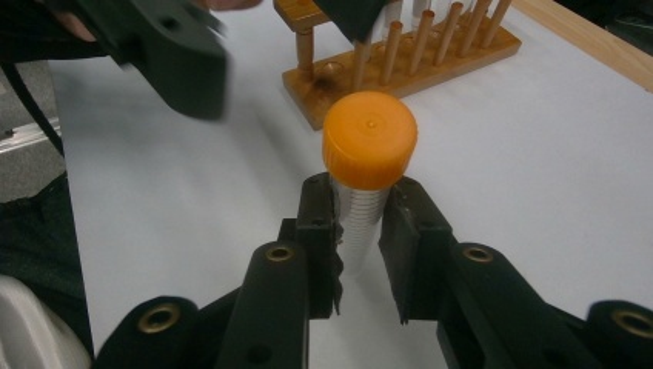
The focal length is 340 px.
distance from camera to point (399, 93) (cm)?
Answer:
30.5 cm.
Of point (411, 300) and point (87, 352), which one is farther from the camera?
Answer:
Point (87, 352).
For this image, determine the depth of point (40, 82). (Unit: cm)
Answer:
125.6 cm.
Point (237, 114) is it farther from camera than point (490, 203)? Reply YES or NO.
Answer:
YES.
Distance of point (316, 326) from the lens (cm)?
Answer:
20.1 cm.
